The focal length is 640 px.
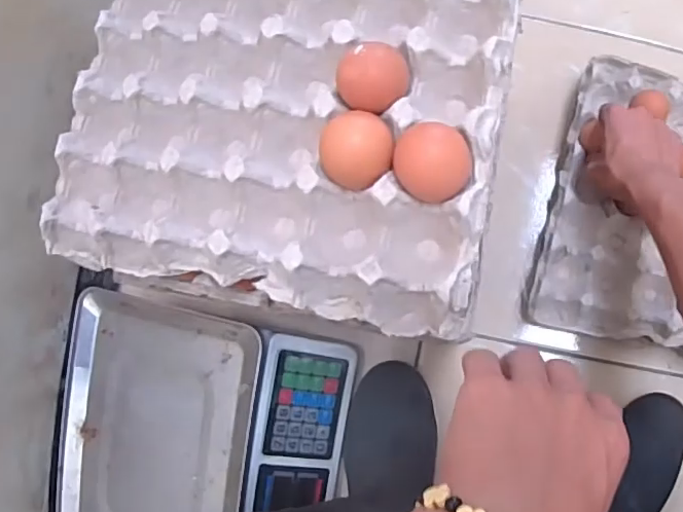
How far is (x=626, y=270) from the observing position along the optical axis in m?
0.60

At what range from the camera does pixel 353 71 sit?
13.82 inches

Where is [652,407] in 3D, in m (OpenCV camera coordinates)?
(0.334, 0.168, 0.617)

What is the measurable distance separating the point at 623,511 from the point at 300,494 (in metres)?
0.35

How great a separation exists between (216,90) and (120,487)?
18.73 inches

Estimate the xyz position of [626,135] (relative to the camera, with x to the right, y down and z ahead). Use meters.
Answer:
(0.250, -0.110, 0.515)

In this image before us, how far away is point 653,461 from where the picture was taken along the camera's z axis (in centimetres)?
58.8

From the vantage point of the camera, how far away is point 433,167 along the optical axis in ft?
1.14

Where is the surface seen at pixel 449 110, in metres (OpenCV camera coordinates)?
(0.067, -0.093, 0.393)

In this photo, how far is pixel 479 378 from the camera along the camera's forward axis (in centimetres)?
26.0

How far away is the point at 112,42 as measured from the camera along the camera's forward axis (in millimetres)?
423

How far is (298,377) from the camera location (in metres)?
0.67

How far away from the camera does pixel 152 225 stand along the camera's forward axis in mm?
382

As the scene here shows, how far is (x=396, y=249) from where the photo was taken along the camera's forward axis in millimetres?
383
